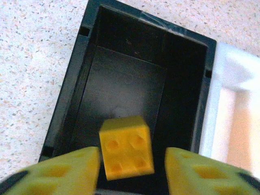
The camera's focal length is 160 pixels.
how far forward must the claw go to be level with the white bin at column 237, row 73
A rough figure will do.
About 11 cm.

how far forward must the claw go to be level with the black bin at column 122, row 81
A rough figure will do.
About 12 cm.

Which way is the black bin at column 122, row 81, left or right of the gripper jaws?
Left.

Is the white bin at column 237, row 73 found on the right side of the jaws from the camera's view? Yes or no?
Yes.

